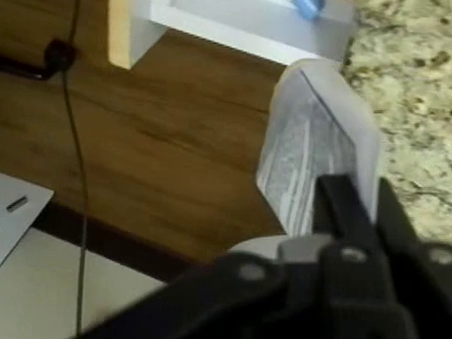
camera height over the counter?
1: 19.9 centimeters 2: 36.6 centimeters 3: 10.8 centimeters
2: 36.6 centimeters
